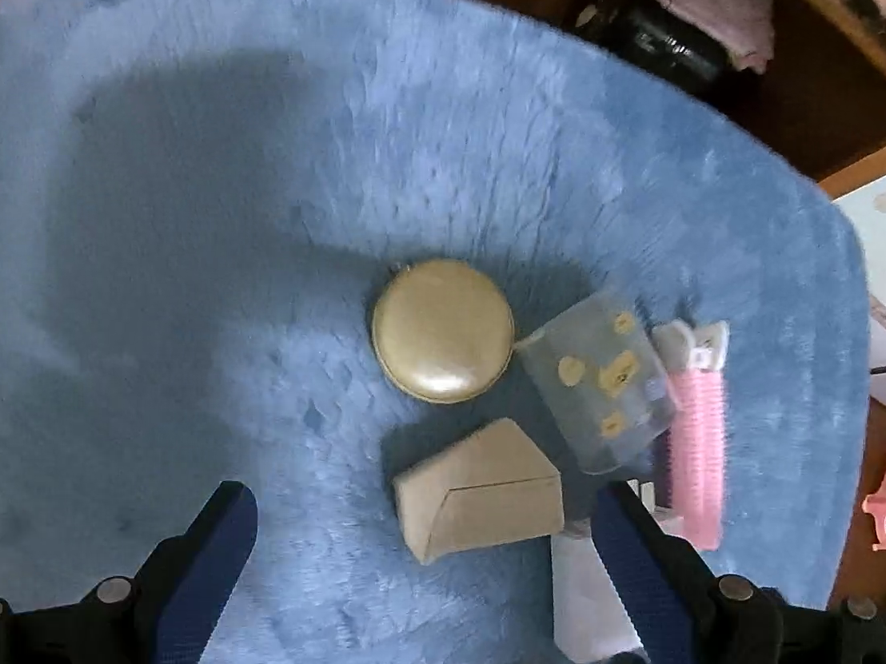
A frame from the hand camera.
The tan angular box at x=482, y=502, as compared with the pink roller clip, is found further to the left in the image.
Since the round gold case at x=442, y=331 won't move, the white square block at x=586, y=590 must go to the left in the image to meet it.
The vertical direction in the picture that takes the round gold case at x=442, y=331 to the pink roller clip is down.
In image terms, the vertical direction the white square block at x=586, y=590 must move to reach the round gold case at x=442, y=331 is up.
